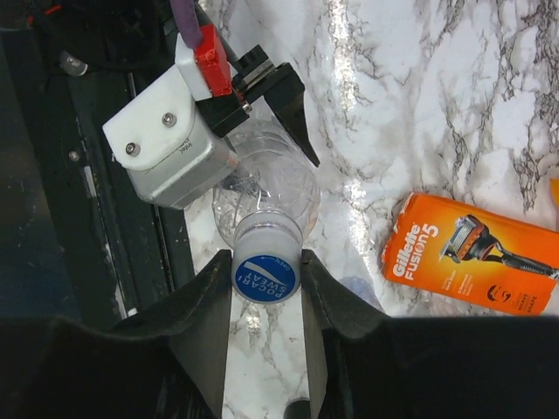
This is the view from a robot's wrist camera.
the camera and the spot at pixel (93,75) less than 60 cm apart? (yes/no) yes
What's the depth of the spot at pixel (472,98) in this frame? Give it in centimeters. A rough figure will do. The depth is 34 cm.
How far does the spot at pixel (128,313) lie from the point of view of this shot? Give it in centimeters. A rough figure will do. That's 43 cm.
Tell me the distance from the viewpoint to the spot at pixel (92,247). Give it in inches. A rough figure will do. Roughly 16 in.
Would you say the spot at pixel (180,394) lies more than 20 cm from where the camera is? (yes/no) no
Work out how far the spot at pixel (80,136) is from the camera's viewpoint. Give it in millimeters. It's roughly 379 mm from the lens.
